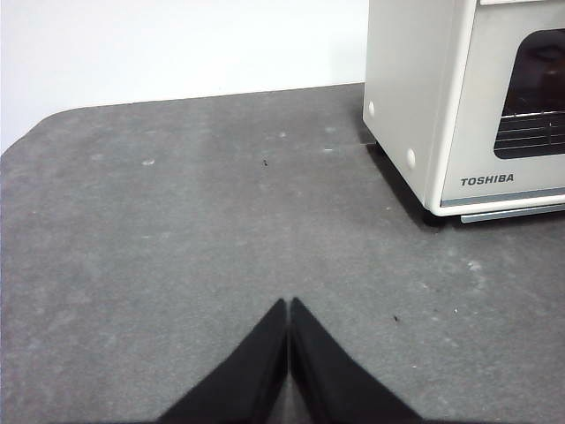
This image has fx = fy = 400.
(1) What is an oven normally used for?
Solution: It is normally used for heating or cooking food.
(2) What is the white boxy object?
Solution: It is a Toshiba countertop oven.
(3) Which of the spot at (93,32) and the oven @ (468,97) is at the greater distance from the camera? Answer in JSON.
Solution: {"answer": "spot at (93,32)"}
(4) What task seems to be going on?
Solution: No clear task is visible, as the gripper is over an empty stretch of dark surface.
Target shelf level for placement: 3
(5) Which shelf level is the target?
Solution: Level 3
